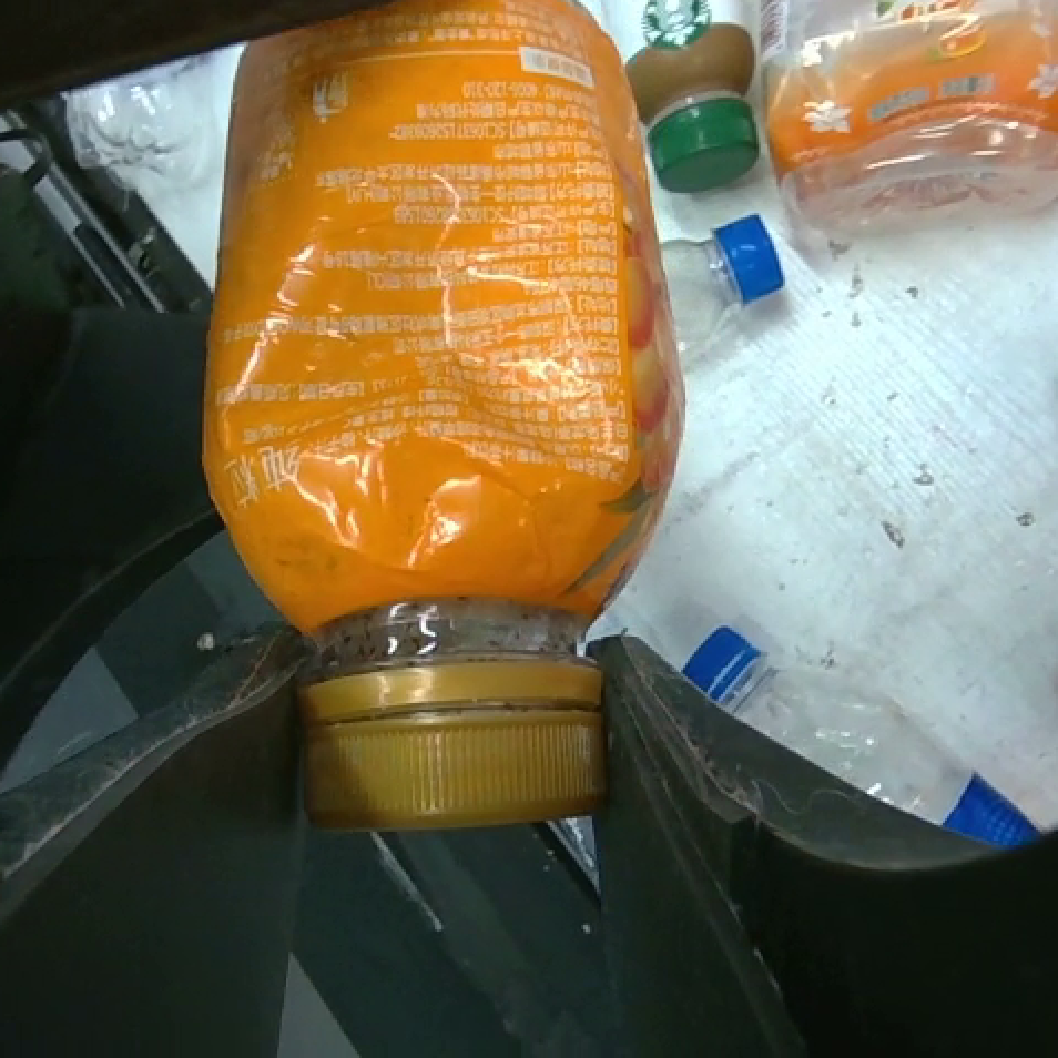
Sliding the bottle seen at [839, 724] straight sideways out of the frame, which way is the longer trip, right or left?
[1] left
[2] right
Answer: 1
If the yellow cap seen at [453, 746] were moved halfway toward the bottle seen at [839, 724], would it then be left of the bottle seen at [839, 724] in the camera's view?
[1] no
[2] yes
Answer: 2
